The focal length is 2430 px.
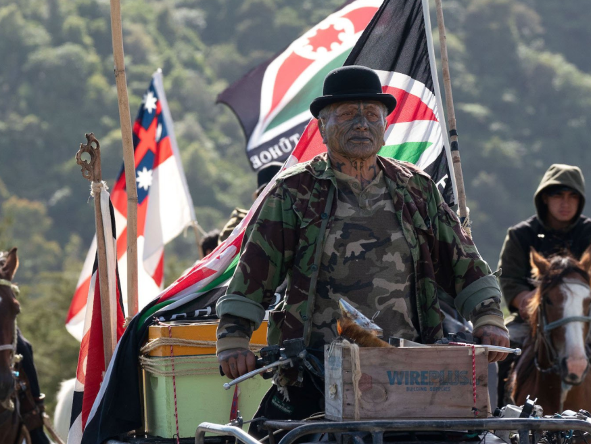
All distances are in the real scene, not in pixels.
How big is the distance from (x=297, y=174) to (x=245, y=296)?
2.06ft

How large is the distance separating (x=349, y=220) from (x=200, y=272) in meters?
3.30

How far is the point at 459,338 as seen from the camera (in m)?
9.79

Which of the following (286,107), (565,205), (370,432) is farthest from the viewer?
(286,107)

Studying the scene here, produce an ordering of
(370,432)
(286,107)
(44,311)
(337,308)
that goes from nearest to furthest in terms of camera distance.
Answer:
(370,432) < (337,308) < (286,107) < (44,311)

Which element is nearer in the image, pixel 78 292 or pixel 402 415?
pixel 402 415

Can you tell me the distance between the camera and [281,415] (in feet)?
33.4

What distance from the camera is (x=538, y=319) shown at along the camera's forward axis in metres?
16.6

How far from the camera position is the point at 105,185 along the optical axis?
45.9 feet

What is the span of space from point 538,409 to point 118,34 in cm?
567

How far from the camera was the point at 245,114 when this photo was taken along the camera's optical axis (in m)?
26.1

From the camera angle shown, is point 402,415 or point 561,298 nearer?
point 402,415

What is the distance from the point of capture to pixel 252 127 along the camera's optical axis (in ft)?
85.2

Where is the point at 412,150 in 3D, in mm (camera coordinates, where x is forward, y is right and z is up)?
(14527, 702, 427)

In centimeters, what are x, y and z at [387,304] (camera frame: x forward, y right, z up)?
(996, 38, -34)

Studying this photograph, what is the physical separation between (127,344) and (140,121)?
14452 mm

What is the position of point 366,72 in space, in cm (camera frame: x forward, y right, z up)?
(1021, 30, 63)

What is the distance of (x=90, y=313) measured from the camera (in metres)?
13.9

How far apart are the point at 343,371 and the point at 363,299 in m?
1.57

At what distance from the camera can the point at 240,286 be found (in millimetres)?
9959

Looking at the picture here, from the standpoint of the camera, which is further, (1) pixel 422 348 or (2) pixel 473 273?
(2) pixel 473 273

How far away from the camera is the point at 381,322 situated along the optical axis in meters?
9.98

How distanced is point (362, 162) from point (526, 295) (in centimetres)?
765
